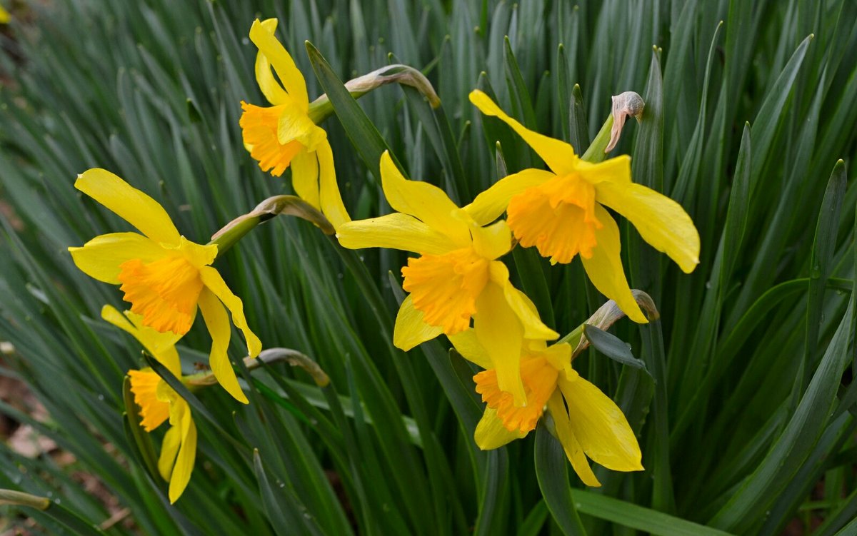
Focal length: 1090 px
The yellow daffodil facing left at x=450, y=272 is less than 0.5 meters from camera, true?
yes
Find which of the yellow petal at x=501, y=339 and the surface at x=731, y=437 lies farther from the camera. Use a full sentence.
Between the yellow petal at x=501, y=339 and the surface at x=731, y=437, the one lying at greater depth is the surface at x=731, y=437.
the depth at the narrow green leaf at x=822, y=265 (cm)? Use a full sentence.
Along the camera's viewing axis, the narrow green leaf at x=822, y=265 is 38.4 centimeters out.
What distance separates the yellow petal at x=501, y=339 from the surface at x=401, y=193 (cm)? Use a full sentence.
The estimated distance from the surface at x=401, y=193 to the yellow petal at x=501, y=339 is 5.6 centimeters.
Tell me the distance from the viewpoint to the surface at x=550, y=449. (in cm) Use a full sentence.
The camera is separated from the surface at x=550, y=449 by 35.3 centimeters.
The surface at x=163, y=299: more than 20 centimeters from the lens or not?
yes
